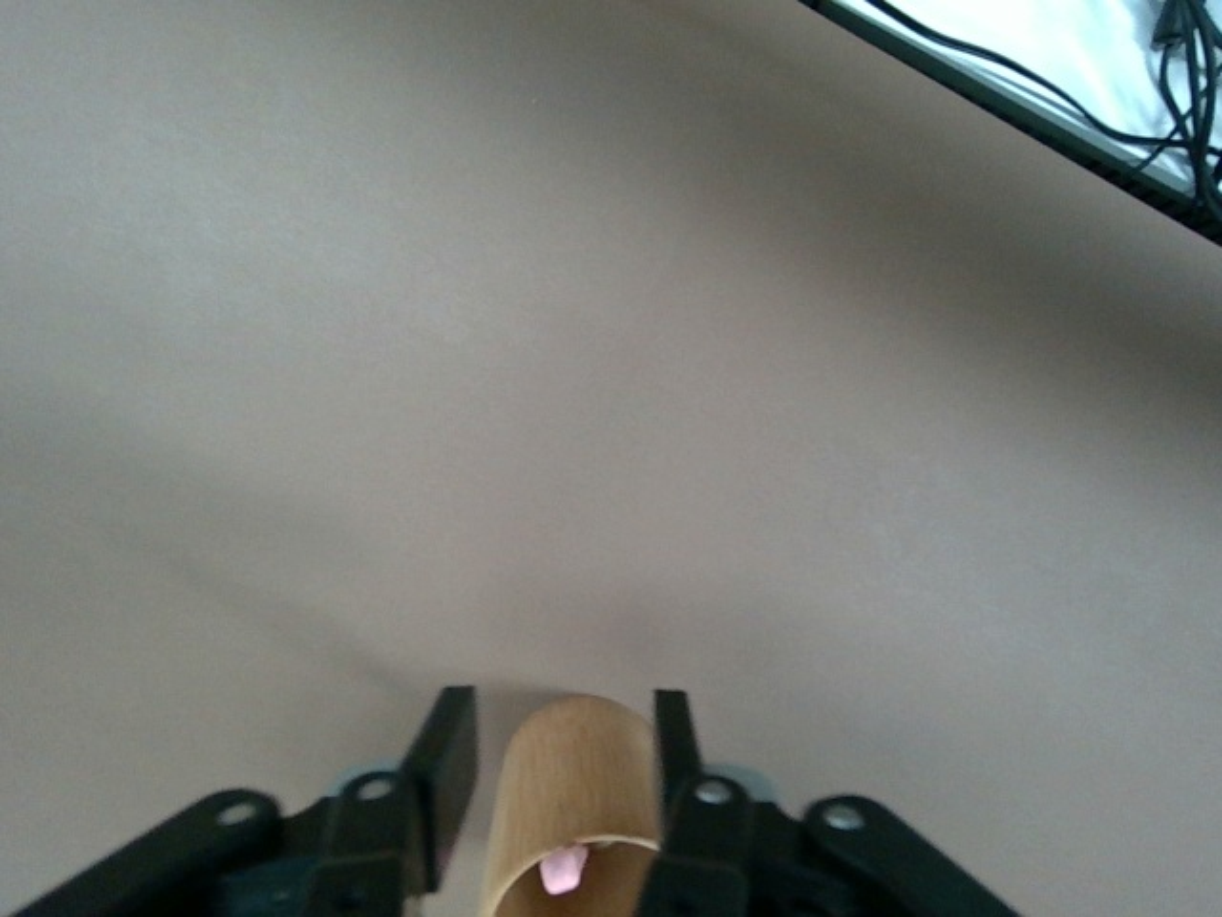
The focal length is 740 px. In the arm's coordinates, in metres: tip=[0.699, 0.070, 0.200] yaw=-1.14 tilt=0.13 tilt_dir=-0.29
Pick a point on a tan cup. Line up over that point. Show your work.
Tan cup: pixel (579, 774)
Going straight down, the gripper lands at: (554, 577)
Gap right in the image ≈ 0.008 m
Gap up in the image ≈ -0.065 m
Image right, in the arm's axes = (cos(yaw), sin(yaw)) = (cos(-1.14), sin(-1.14)) = (0.418, -0.909)
Image up, in the arm's axes = (-sin(yaw), cos(yaw)) = (0.909, 0.418)
Move = gap right × image right + gap up × image up = 0.008 × (0.418, -0.909) + (-0.065) × (0.909, 0.418) = (-0.056, -0.034) m
Target = tip + move = (0.699, 0.070) + (-0.056, -0.034) = (0.643, 0.036) m
Distance to move = √((-0.056)² + (-0.034)²) = 0.066 m
Lined up already (within 0.02 m)? 0.066 ≥ 0.02, so no
